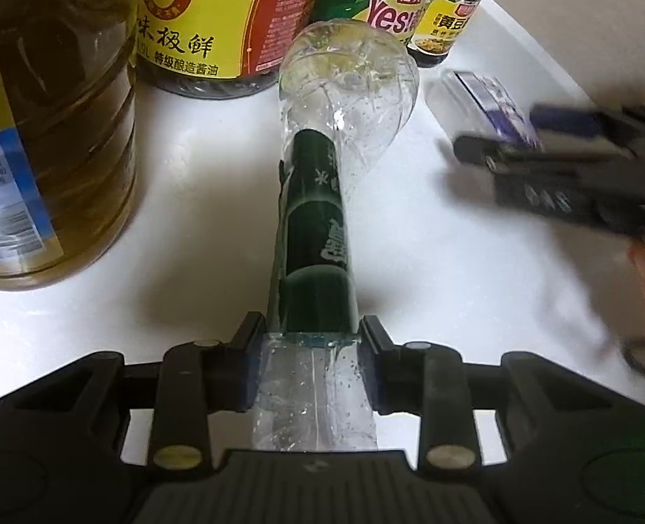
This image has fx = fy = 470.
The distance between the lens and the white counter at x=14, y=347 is 16.1 cm.
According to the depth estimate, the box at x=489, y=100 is 27.6 cm from the camera.
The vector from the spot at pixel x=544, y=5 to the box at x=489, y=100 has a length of 10.1 cm.
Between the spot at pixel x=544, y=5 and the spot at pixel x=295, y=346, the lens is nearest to the spot at pixel x=295, y=346.
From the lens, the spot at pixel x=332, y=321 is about 12.8 cm away.
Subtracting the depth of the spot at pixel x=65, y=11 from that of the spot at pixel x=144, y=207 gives 12.1 cm.
